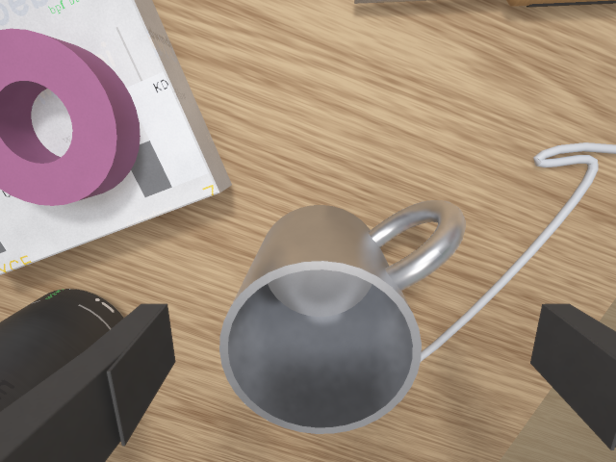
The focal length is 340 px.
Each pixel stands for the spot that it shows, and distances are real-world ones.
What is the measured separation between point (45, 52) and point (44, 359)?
131 mm

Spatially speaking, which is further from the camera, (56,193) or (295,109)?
(295,109)

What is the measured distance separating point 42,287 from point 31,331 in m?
0.056

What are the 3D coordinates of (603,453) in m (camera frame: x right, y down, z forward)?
(1.058, 0.796, 1.227)

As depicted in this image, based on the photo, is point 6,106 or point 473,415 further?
point 473,415

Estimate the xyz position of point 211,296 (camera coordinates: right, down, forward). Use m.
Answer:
(-0.059, 0.040, 0.209)

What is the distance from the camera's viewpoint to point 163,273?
206mm

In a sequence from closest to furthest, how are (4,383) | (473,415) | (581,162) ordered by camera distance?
(4,383)
(581,162)
(473,415)

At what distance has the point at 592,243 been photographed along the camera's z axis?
0.192m

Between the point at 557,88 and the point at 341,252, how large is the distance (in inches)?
5.71

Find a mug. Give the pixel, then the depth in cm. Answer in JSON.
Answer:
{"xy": [331, 320], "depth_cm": 20.0}

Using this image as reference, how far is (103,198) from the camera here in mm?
167

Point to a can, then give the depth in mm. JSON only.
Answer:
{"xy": [49, 338], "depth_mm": 166}

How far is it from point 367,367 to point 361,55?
147 mm

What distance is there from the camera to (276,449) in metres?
0.242

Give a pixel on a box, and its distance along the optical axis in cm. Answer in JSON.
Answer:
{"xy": [164, 115], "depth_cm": 15.5}

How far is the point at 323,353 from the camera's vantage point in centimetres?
17.2

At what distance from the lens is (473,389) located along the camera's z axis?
22.2cm

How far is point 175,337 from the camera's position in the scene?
218 millimetres

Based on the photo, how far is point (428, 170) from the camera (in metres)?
0.183
